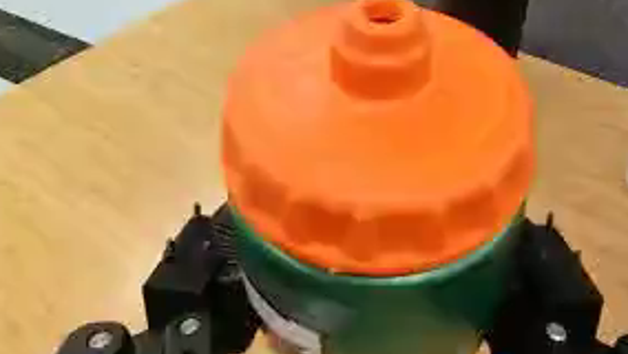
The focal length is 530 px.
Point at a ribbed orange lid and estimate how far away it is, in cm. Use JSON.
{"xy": [379, 120], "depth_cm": 9.7}
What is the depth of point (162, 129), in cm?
49.2
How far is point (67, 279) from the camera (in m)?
0.37
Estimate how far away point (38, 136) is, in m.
0.48
